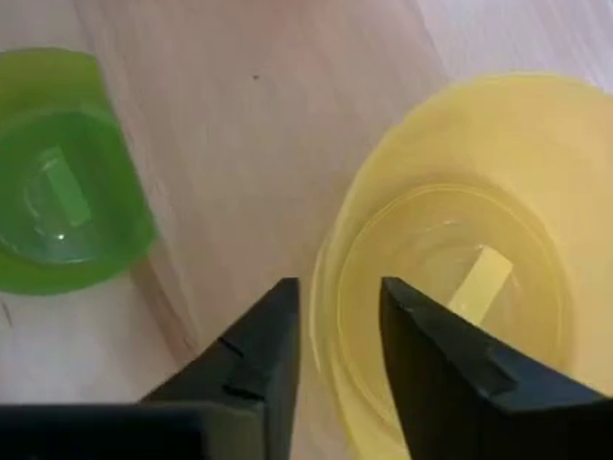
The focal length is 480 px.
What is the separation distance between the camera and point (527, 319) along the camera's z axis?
0.179m

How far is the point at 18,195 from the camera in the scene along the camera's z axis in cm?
25.5

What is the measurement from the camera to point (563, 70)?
0.592 ft

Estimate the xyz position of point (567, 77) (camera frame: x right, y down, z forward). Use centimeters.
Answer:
(9.6, -5.6, 17.7)

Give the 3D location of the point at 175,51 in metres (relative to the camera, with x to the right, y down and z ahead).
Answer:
(-0.038, -0.052, 0.140)

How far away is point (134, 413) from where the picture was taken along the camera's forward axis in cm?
3.5

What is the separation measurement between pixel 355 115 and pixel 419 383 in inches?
3.84

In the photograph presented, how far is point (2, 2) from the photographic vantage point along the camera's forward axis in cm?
26.7

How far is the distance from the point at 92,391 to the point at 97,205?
3.86 inches

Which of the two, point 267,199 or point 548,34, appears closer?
point 267,199

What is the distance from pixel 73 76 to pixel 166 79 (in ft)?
0.536

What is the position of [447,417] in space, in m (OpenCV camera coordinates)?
(0.021, 0.028, 0.073)

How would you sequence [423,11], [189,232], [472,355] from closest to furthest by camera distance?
[472,355], [189,232], [423,11]

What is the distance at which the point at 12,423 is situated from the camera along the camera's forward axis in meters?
0.034

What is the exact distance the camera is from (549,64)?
7.02 inches

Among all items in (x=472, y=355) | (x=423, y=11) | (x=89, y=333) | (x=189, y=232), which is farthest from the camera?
(x=89, y=333)

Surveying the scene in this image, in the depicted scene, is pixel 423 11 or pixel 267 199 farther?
pixel 423 11

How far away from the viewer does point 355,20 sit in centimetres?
15.8

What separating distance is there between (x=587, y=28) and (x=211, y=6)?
142mm

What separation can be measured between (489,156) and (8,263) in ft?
0.777

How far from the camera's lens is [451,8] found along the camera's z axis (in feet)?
0.553

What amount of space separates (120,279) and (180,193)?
5.87 inches

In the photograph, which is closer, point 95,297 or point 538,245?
point 538,245
